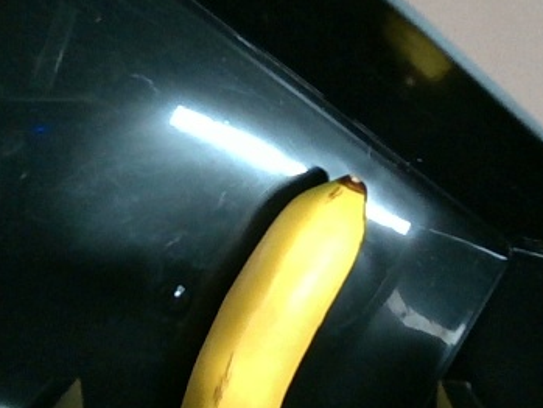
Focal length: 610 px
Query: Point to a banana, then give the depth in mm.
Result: [263, 358], 236 millimeters
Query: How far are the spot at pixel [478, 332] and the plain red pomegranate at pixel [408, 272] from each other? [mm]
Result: no plain red pomegranate in this image
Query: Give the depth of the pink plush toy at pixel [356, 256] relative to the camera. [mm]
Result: can't see any pink plush toy
